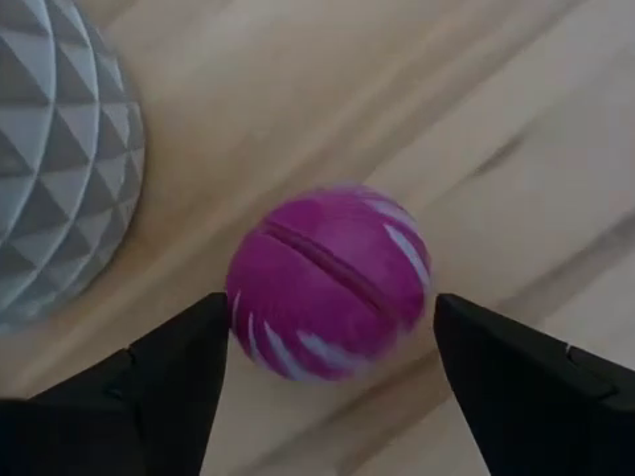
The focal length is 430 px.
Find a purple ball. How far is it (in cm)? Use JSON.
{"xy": [327, 279], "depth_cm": 9.7}
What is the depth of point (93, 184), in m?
0.13
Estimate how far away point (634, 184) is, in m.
0.13
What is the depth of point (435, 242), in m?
0.14
